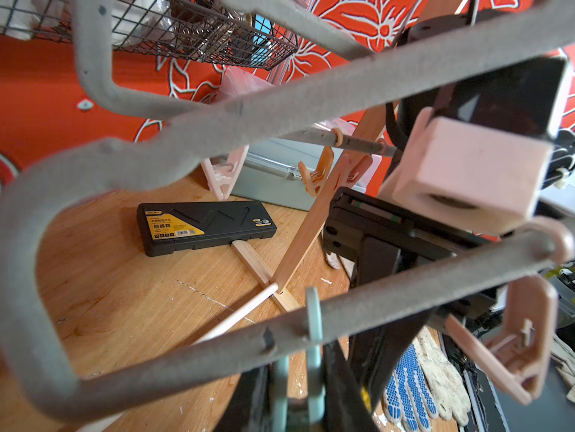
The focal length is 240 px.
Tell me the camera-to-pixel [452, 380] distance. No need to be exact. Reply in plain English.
It's 47 centimeters away.
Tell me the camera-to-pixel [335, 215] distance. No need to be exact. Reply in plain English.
It's 14 centimeters away.
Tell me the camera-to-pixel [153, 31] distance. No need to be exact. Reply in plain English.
It's 20 centimeters away.
